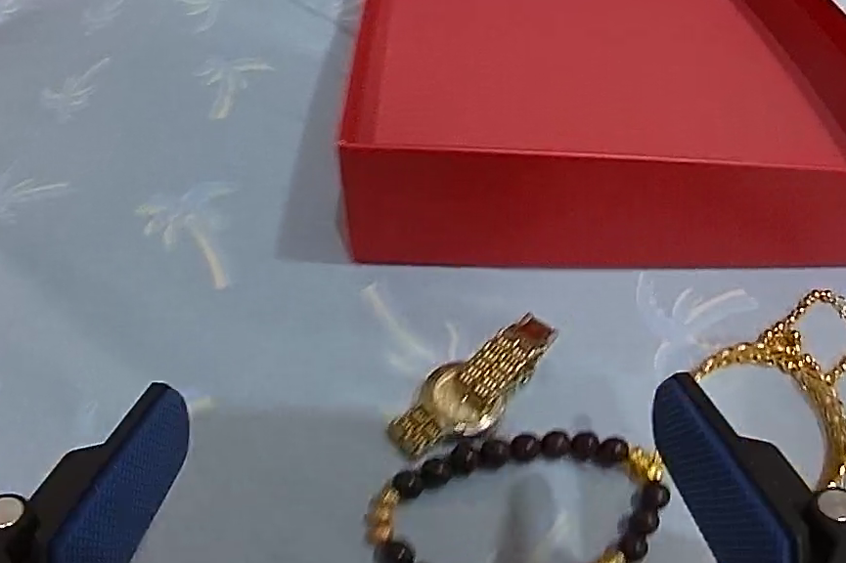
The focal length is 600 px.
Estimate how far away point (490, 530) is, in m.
0.13
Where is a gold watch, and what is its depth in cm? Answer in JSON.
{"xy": [465, 398], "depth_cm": 15.3}
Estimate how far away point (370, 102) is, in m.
0.23
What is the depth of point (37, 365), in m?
0.16
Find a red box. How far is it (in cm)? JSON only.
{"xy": [573, 85], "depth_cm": 26.6}
